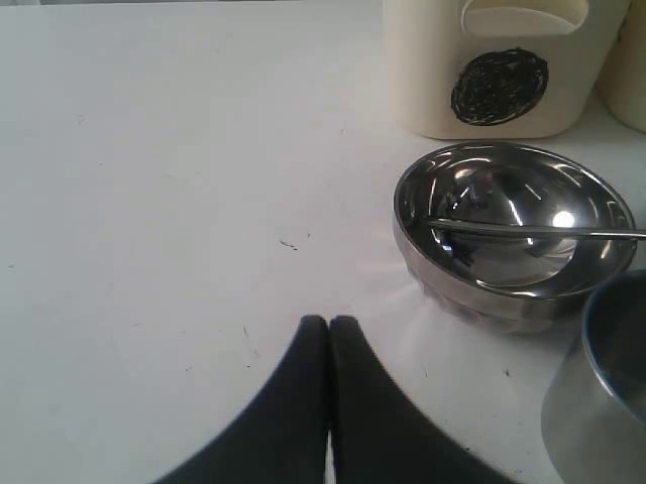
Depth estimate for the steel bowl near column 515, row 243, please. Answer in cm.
Looks like 26.7 centimetres.
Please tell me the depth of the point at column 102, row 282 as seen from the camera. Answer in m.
0.297 metres, roughly.
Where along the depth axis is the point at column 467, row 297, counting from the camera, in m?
Maybe 0.226 metres.
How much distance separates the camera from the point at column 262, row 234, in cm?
Close to 32.6 centimetres.
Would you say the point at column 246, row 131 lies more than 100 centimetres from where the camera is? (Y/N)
N
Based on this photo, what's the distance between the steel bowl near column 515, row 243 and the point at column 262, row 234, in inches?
The distance is about 6.1 inches.
